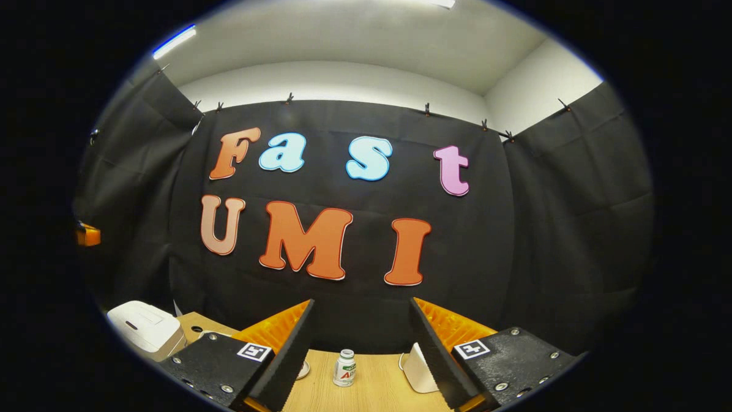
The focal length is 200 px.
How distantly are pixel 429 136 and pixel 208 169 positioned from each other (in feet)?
3.660

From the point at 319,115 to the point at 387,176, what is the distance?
19.03 inches

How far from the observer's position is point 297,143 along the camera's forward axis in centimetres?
79.4

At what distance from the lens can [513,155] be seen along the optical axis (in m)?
0.840

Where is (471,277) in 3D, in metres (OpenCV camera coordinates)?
(0.446, 0.330, 0.686)

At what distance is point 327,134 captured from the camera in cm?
81.2

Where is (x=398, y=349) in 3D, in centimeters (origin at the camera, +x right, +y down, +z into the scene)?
(14.1, 67.6, 60.0)

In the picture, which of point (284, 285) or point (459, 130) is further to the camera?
point (459, 130)

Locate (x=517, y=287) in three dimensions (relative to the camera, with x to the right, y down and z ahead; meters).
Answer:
(0.680, 0.396, 0.602)

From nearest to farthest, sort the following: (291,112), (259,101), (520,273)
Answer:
(520,273), (291,112), (259,101)

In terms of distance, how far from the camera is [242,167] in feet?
2.486

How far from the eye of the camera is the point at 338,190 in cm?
74.9

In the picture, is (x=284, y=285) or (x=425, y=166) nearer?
(x=284, y=285)

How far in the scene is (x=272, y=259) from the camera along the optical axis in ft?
2.213

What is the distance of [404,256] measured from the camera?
0.698 metres

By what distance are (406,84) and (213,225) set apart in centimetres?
209.1

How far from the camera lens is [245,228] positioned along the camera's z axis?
0.700 meters

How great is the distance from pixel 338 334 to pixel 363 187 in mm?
678

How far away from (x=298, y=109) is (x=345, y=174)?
0.497 meters

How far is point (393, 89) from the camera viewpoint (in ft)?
5.091

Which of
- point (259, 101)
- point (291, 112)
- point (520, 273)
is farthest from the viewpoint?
point (259, 101)

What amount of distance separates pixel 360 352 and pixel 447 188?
2.847 feet
